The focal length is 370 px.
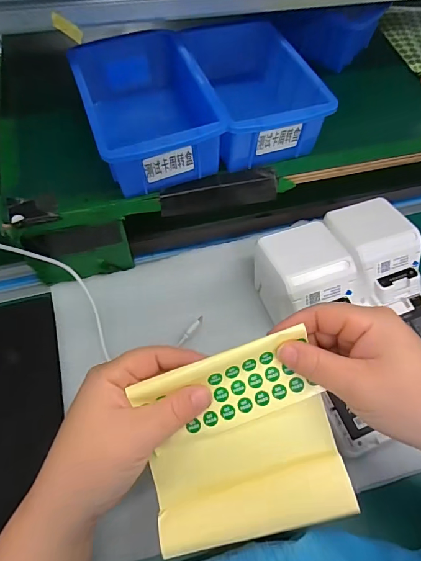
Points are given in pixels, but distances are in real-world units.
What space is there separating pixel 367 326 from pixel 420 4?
51.8cm

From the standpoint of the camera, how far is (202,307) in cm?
37.9

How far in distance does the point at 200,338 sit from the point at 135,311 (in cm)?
7.2

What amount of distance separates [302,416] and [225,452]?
0.179 feet

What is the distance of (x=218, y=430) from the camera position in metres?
0.24

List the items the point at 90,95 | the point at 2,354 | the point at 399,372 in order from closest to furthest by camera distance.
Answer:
the point at 399,372
the point at 90,95
the point at 2,354

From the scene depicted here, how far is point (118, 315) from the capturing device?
36.9 centimetres

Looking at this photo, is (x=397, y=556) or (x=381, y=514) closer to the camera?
(x=397, y=556)

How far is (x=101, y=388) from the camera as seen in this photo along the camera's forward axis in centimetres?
22.8

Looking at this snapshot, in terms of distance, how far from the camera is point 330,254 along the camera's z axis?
0.34 meters

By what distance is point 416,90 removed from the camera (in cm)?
41.0

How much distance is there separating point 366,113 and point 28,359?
17.35 inches

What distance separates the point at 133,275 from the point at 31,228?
4.59 inches

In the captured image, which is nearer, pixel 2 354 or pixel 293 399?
pixel 293 399

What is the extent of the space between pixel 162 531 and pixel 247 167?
277 mm

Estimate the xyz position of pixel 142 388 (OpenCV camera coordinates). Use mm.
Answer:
(-43, 69, 236)

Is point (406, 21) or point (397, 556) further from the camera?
point (406, 21)

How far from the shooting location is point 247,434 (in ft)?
0.79

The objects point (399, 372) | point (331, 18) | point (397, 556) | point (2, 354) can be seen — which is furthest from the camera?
point (331, 18)

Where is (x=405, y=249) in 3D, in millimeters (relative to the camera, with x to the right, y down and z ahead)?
(187, -30, 359)

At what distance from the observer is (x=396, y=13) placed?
0.49m

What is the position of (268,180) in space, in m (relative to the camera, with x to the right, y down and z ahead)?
(0.052, -0.089, 0.335)

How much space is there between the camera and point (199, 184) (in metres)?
0.32
